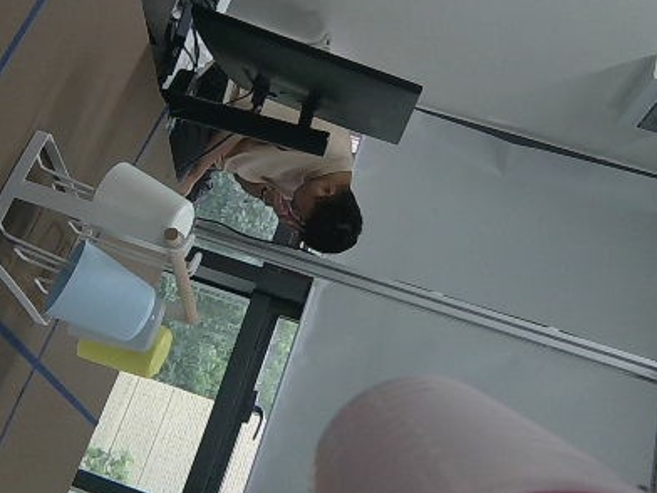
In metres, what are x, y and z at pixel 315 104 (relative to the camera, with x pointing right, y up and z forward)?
(-0.020, 0.226, 1.235)

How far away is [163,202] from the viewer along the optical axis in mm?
725

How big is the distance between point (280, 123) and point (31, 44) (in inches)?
23.61

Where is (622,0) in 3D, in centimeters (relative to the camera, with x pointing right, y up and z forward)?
(86.6, 72.6, 233.3)

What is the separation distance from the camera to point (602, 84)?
269.2 centimetres

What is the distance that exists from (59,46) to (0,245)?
0.201 m

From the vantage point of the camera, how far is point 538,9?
245.2cm

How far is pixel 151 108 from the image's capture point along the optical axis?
3.437 ft

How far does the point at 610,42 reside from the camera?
98.56 inches

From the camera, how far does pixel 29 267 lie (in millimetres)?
818

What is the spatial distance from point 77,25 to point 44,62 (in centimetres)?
6.5

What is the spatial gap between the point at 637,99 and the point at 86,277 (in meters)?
2.333

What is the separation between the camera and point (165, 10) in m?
1.091

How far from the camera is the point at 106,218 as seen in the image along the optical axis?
70.4 cm

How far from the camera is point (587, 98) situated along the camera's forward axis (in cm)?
277.6

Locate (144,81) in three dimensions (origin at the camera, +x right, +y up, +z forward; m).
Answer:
(-0.239, 0.215, 0.992)

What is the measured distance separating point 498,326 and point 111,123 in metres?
0.791
